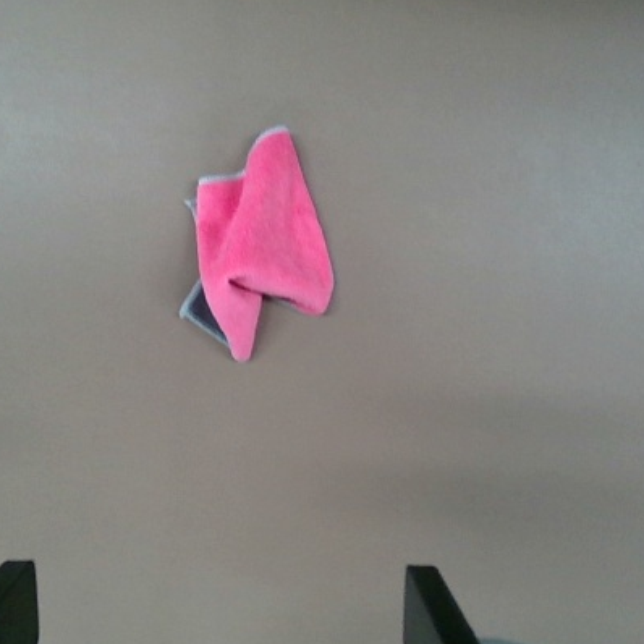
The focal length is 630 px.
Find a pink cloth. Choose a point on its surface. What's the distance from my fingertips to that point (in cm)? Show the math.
Where the fingertips would meet: pixel (226, 578), depth ≈ 16.4 cm
Pink cloth: pixel (258, 230), depth ≈ 51.6 cm
Ahead = object depth − fingertip depth = 51.6 − 16.4 = 35.2 cm
Right of the fingertips ≈ 0.3 cm
Down from the fingertips ≈ -15.8 cm
Straight-line distance = √(ahead² + right² + down²) = √(35.2² + 0.3² + (-15.8)²) = 38.6 cm
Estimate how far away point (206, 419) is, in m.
0.60
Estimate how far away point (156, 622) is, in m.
0.64
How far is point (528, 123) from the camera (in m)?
0.55
